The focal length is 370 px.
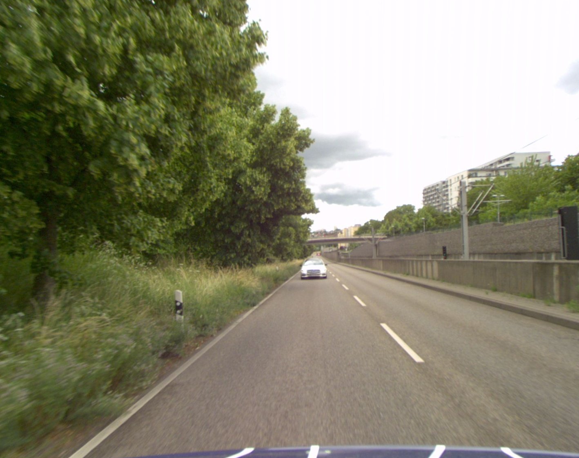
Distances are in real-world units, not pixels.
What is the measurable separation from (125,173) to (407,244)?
61.6 metres

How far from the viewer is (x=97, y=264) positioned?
1052cm

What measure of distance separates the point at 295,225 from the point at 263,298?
20.9 m

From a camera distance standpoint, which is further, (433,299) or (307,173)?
(307,173)

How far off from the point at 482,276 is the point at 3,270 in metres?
13.0

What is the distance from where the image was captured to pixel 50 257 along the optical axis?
20.9 ft

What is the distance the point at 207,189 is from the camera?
806 centimetres

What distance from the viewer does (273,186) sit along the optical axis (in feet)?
61.4

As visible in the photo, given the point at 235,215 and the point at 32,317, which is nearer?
the point at 32,317

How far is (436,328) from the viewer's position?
7908mm

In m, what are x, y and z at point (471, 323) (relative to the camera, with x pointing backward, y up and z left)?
(-8.36, -2.23, -4.34)

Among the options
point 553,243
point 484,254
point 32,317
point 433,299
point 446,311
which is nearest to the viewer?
point 32,317

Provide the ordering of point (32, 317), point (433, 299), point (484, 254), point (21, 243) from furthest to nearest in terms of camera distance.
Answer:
point (484, 254), point (433, 299), point (32, 317), point (21, 243)

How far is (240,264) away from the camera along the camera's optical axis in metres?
18.9

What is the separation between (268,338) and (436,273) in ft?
41.1

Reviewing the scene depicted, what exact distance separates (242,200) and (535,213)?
136 feet

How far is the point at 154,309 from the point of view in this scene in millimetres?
9523

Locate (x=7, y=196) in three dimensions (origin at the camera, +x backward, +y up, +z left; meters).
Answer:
(-5.92, 0.45, 4.16)

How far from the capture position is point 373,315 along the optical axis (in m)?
10.1

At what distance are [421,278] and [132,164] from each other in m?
18.4

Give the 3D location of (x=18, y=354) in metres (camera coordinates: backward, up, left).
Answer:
(-4.96, -1.64, 3.49)

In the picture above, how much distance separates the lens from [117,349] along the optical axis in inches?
179

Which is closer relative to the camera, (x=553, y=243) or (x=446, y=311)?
(x=446, y=311)
